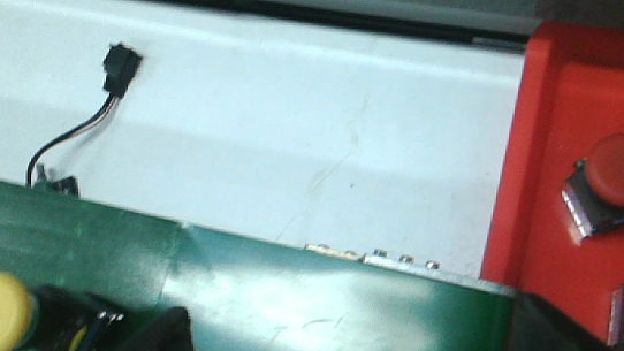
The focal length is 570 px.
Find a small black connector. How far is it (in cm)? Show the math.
Pixel: (121, 63)
Edges: (108, 89), (129, 48)
Size in the image = sqrt((129 - 108)^2 + (89 - 48)^2) = 46 px
Real size ≈ 3.5 cm
Distance = focal length * real size / size in the image = 570 * 3.5 / 46 = 43.4 cm
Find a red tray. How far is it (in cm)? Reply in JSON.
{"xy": [594, 82], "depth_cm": 36.9}
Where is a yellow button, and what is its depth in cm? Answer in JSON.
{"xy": [6, 297], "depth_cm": 27.1}
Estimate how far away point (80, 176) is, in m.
0.416
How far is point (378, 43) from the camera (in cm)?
40.8
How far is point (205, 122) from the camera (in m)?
0.412
